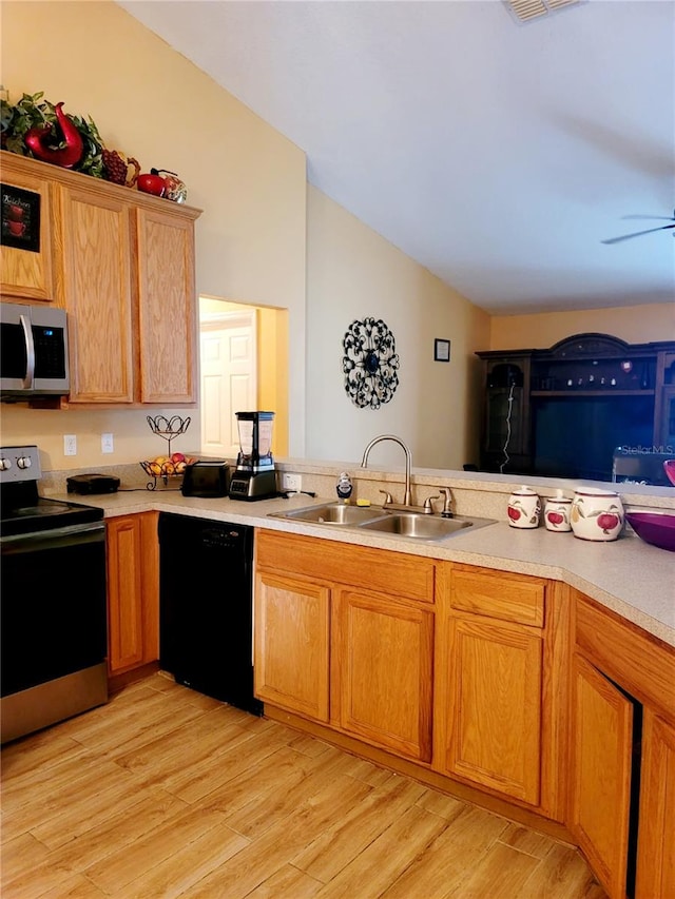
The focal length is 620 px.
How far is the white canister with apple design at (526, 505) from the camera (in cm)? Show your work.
Edge pixels: (524, 486), (524, 529)
Actual size: about 16.3 cm
Size in pixels = 529 - 486 = 43 px
Depth = focal length * actual size / size in pixels = 620 * 16.3 / 43 = 235.0 cm
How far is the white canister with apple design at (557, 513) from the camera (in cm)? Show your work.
Edge pixels: (558, 489), (557, 532)
Actual size: about 15.9 cm
Size in pixels = sqrt((558 - 557)^2 + (532 - 489)^2) = 43 px
Depth = focal length * actual size / size in pixels = 620 * 15.9 / 43 = 229.3 cm
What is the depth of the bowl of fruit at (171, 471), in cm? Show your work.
Edge pixels: (143, 471), (196, 458)
Actual size: about 30.2 cm
Size in pixels = sqrt((196 - 143)^2 + (471 - 458)^2) = 55 px
Depth = focal length * actual size / size in pixels = 620 * 30.2 / 55 = 340.4 cm
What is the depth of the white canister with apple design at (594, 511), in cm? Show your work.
Edge pixels: (595, 488), (595, 542)
Actual size: about 18.8 cm
Size in pixels = 542 - 488 = 54 px
Depth = focal length * actual size / size in pixels = 620 * 18.8 / 54 = 215.9 cm
